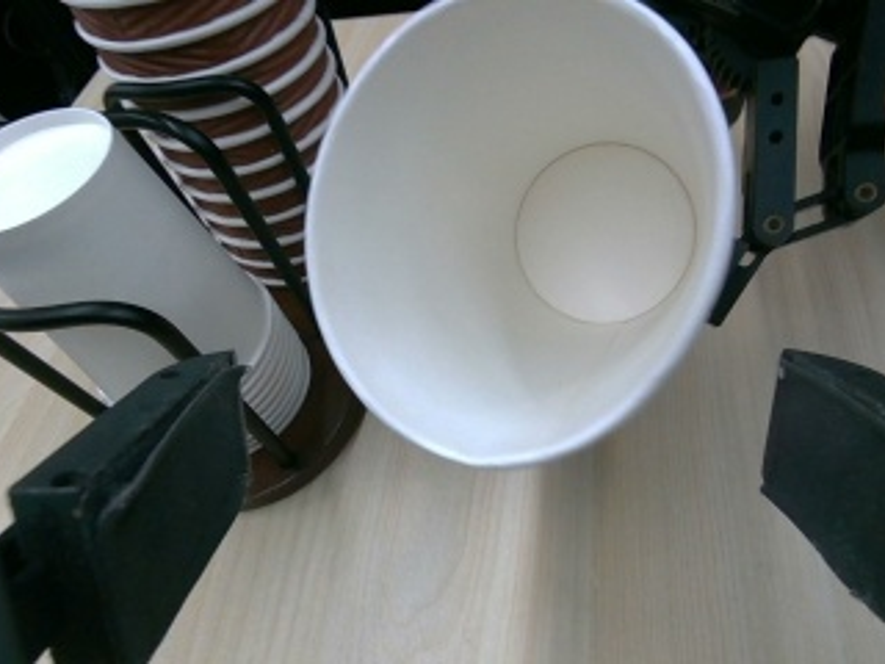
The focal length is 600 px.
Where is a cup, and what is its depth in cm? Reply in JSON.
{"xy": [521, 200], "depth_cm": 17.3}
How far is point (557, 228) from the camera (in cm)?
17.6
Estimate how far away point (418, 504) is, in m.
0.245
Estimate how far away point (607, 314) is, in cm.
18.4
